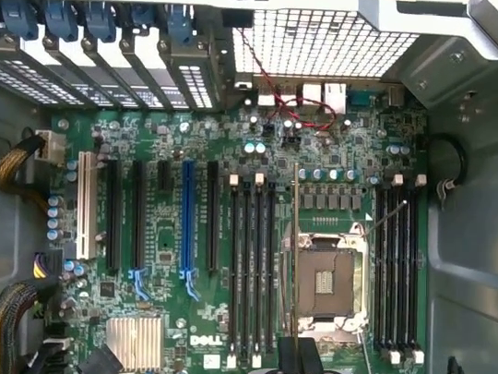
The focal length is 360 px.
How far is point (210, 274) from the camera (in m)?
0.308
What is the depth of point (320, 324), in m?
0.307
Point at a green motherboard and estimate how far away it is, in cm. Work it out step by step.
Location: (193, 205)
Endpoints: (65, 270), (425, 255)
Apparent size = √((425 - 65)² + (270 - 255)²) = 360 px
True size ≈ 30.3 cm
Depth = focal length × true size / apparent size = 360 × 30.3 / 360 = 30.3 cm
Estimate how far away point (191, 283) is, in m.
0.293
